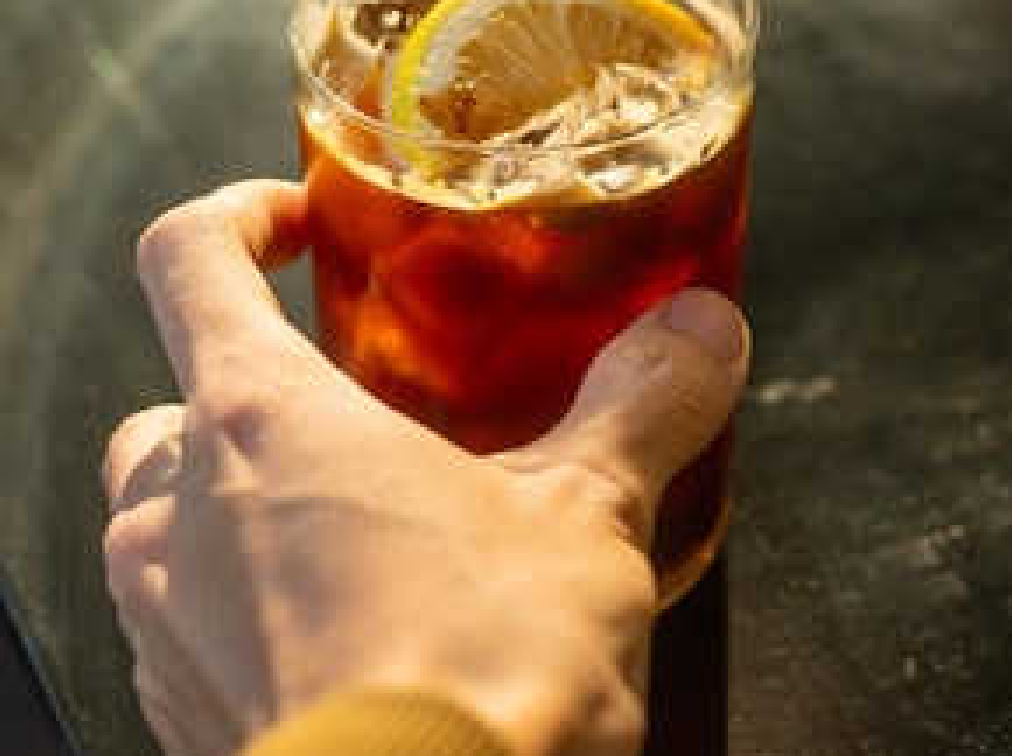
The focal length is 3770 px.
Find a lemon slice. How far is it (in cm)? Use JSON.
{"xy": [537, 47], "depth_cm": 63.5}
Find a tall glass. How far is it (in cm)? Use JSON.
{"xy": [523, 204], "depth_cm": 61.4}
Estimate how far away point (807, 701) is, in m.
0.640
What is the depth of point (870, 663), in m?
0.645
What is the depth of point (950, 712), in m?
0.635
